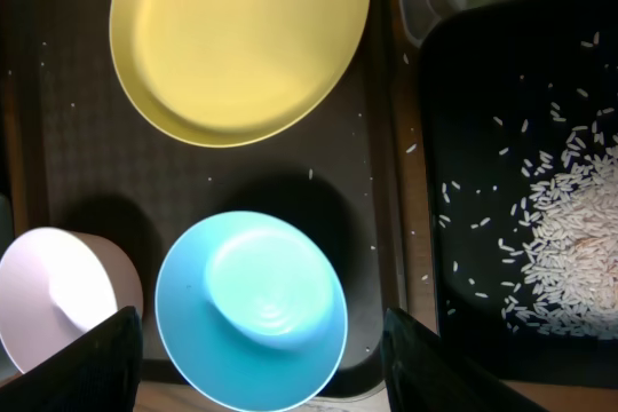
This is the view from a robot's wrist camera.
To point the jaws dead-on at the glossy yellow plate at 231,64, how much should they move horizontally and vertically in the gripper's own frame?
left 2.0 cm, up 5.2 cm
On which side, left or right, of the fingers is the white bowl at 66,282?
left
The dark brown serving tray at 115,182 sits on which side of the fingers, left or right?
left
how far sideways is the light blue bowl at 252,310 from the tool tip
left 0.5 cm
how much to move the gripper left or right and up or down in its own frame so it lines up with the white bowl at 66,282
left 16.3 cm, down 11.9 cm
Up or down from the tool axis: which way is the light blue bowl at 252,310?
down
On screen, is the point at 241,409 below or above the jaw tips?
below
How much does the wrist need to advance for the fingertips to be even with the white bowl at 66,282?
18.5 cm
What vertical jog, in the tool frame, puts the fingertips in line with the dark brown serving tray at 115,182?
down 3.7 cm
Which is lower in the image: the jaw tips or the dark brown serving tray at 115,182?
the jaw tips
